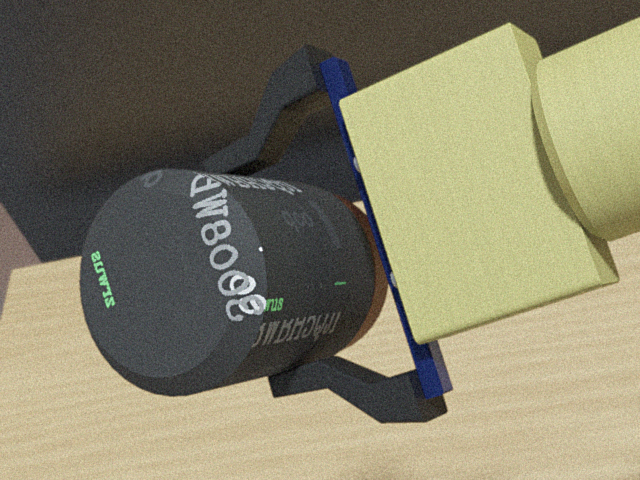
Prompt: Say the depth of the jar seen at column 225, row 279.
Response: 26.0cm

Prompt: depth from camera for the spot at column 593, row 226
Response: 25.1cm

Prompt: What depth would a depth sensor at the camera report for the spot at column 557, row 38?
Response: 72.4cm

Prompt: What is the distance between the camera and the spot at column 107, row 262?
Response: 27.8cm

